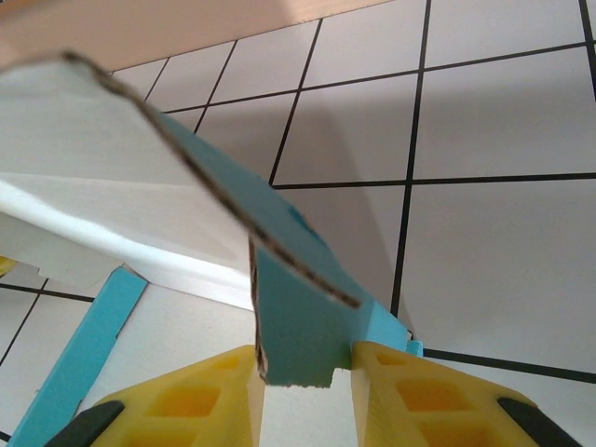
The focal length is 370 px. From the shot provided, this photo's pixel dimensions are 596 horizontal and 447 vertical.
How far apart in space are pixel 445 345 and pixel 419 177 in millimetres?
101

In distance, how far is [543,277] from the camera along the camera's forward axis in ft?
0.566

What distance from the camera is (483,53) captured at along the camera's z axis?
10.01 inches

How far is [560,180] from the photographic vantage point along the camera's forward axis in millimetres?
192

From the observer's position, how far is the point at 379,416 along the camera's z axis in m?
0.063

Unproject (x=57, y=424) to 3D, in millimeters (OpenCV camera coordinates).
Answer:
(-148, 121, 224)

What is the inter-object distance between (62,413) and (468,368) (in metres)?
0.237

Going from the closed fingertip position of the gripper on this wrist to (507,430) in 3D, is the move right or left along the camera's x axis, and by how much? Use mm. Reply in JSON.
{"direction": "right", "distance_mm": 29}

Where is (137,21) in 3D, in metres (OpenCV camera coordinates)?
(-0.179, -0.230, 0.407)

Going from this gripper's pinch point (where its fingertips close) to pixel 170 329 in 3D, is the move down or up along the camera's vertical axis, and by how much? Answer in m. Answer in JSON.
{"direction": "down", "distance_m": 0.033}

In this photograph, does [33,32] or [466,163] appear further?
[33,32]

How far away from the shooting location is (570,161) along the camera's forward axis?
194 millimetres

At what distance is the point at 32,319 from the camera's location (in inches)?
11.88

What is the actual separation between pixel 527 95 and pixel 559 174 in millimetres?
61

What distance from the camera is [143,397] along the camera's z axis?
66 mm

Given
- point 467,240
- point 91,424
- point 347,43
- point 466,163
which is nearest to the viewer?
point 91,424

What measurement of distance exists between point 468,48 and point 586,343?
20.7 centimetres

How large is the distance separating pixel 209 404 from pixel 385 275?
0.147 meters

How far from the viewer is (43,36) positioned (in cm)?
46.2

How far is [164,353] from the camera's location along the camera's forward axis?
0.234 meters

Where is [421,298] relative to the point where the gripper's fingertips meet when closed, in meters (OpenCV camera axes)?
(0.062, 0.002, 0.096)

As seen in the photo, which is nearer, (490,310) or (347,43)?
(490,310)

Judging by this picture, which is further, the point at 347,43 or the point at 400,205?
the point at 347,43

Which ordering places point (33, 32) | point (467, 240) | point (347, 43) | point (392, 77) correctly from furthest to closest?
point (33, 32) > point (347, 43) > point (392, 77) > point (467, 240)

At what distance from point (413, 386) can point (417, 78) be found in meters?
0.250

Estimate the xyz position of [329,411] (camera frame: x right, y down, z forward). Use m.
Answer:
(0.015, 0.090, 0.180)

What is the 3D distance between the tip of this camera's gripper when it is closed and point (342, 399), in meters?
0.102
